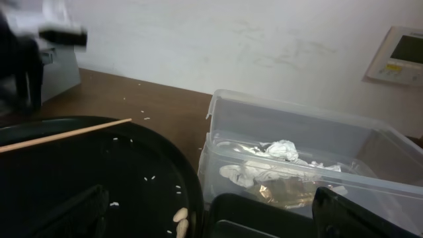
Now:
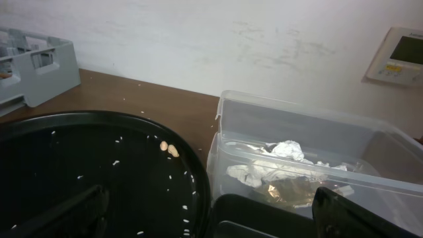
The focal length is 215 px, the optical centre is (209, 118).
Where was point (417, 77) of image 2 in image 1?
[418, 76]
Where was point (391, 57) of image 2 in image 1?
[392, 56]
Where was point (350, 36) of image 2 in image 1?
[350, 35]
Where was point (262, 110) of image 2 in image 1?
[258, 109]
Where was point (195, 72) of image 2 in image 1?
[194, 71]
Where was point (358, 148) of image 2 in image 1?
[356, 148]
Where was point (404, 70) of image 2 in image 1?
[404, 69]
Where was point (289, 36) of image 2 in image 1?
[288, 35]
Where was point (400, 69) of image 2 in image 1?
[400, 68]
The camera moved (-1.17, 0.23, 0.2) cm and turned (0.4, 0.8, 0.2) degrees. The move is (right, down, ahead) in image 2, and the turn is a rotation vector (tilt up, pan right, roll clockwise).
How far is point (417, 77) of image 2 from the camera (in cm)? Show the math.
Same point in image 1: (418, 76)
Lens distortion: small
Corrected for the turn = (418, 76) rotated by (-0.4, -0.8, -0.2) degrees = (412, 77)
Shift in x = 412 − 417 = -5 px, too small to triangulate
Depth ≈ 52.9 cm
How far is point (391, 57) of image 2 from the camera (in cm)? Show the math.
Same point in image 1: (392, 56)
Lens distortion: small
Corrected for the turn = (392, 56) rotated by (-0.4, -0.8, -0.2) degrees = (386, 58)
Shift in x = 386 − 391 = -5 px, too small to triangulate
Depth ≈ 51.4 cm
